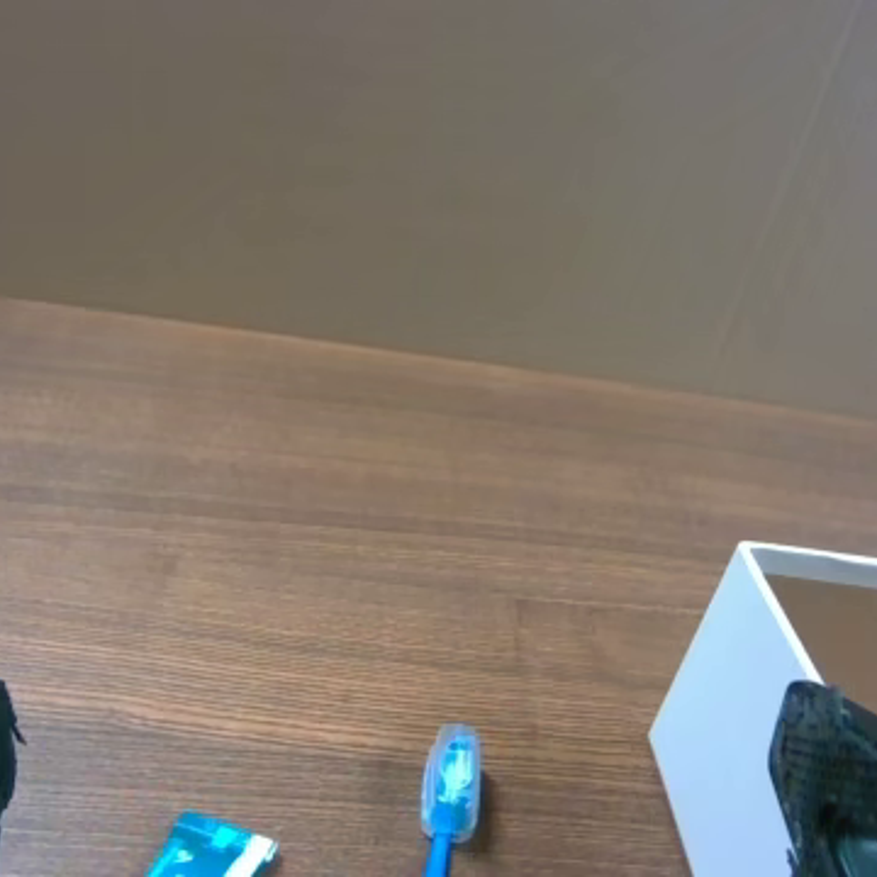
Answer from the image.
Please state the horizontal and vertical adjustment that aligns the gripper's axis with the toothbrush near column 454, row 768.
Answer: 0.020 meters to the right, 0.149 meters down
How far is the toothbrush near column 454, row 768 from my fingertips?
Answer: about 0.194 meters
